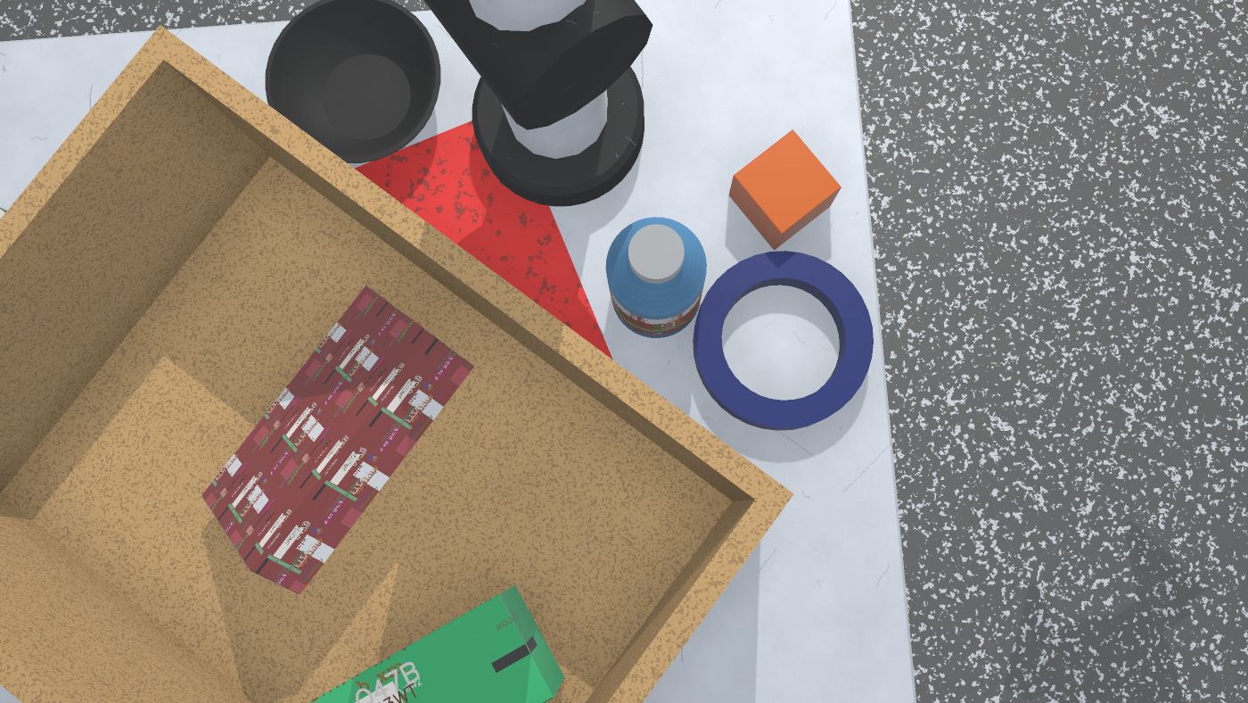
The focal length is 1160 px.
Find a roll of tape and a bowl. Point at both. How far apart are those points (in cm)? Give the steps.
Roll of tape: at (807, 280), depth ≈ 72.0 cm
Bowl: at (355, 77), depth ≈ 76.5 cm
Difference in the image plane ≈ 32.1 cm
Depth difference = 76.5 − 72.0 = 4.5 cm
Straight-line distance = √(difference in the image plane² + depth difference²) = √(32.1² + 4.5²) = 32.4 cm
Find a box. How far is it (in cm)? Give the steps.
Location: (332, 440)
Edges: (241, 556), (419, 325)
Span in the image = √((419 − 241)² + (556 − 325)²) = 292 px
Physical span ≈ 16.1 cm
Depth = focal length × physical span ÷ span in the image = 1160 × 16.1 ÷ 292 = 64.0 cm
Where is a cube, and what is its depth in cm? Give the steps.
Location: (784, 189)
Edges: (747, 218), (818, 160)
Span in the image = √((818 − 747)² + (218 − 160)²) = 92 px
Physical span ≈ 5.6 cm
Depth = focal length × physical span ÷ span in the image = 1160 × 5.6 ÷ 92 = 70.6 cm
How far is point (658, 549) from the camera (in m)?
0.721
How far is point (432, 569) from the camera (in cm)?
72.3
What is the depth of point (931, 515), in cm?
134.1
